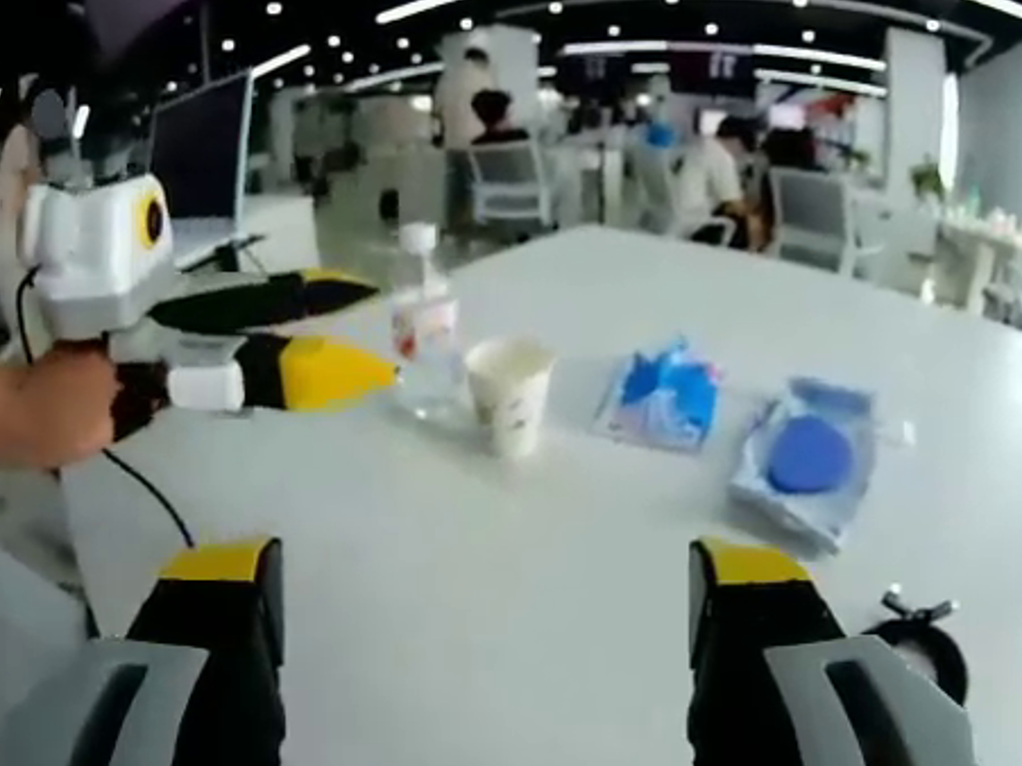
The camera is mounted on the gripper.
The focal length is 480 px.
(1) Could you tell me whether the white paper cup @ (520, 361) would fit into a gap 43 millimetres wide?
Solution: no
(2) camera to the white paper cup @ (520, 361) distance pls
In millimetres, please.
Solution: about 409 millimetres
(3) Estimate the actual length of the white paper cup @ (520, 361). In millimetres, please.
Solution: about 100 millimetres
